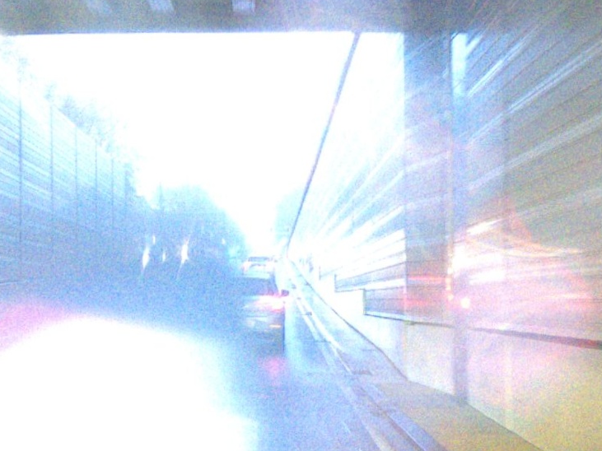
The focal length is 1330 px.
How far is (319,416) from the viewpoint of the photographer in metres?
14.5

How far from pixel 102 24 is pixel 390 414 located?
23.4 feet

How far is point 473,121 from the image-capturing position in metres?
15.5

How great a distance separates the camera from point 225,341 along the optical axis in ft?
82.6

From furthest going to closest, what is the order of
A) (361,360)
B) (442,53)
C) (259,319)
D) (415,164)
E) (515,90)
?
(259,319), (361,360), (415,164), (442,53), (515,90)

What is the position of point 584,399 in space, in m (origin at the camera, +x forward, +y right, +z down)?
(10.37, 2.19, 1.29)

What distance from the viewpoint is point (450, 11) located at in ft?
55.9

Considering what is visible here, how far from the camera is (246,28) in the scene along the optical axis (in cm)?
1883

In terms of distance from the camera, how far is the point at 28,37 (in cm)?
1922

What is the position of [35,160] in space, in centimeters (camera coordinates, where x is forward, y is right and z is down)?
(3586, -721, -169)

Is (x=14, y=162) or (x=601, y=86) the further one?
(x=14, y=162)

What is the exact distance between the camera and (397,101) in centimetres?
2084

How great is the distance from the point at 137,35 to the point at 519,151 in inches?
319

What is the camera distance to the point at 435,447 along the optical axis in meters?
11.8

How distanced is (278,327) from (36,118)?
13581 millimetres

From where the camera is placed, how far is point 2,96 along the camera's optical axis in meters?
31.4

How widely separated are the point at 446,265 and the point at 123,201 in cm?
4180

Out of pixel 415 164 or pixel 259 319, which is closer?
pixel 415 164

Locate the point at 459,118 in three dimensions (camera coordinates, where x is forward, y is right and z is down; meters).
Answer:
(16.72, 1.96, -1.26)

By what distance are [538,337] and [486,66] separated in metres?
3.58

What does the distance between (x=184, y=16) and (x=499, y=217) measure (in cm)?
678

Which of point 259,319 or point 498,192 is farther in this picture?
point 259,319

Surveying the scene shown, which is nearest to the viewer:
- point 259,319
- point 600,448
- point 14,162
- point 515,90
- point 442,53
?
point 600,448
